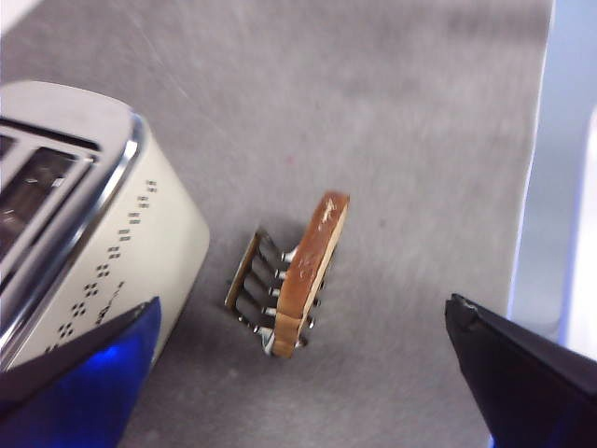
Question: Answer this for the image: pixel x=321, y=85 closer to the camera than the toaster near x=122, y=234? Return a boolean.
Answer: False

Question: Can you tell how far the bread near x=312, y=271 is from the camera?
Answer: 26.9 cm

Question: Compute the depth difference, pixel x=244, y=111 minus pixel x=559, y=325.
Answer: 15.9 cm

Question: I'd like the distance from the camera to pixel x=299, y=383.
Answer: 36.9 cm

